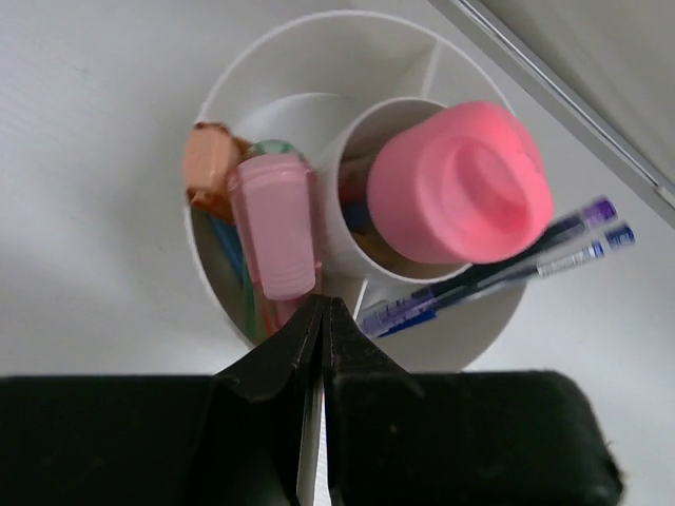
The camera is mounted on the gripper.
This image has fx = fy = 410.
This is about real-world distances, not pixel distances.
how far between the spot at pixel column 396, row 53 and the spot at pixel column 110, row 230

The spot at pixel column 110, row 230 lies at a distance from the spot at pixel column 396, row 53 of about 6 in.

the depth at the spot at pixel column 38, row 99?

The spot at pixel column 38, row 99 has a depth from the camera of 8 in.

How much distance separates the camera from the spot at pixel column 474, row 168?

The spot at pixel column 474, row 168 lies at roughly 4 in from the camera.

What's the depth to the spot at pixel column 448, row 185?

Relative to the camera, the spot at pixel column 448, row 185 sits at a depth of 4 in.

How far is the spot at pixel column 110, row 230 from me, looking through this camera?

From the lens, the spot at pixel column 110, row 230 is about 8 in away.

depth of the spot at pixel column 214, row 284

The scene depth at the spot at pixel column 214, row 284 is 6 in.

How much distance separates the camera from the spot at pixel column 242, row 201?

By my estimate, the spot at pixel column 242, row 201 is 5 in from the camera.

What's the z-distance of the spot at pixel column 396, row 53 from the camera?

The distance from the camera to the spot at pixel column 396, row 53 is 7 in.

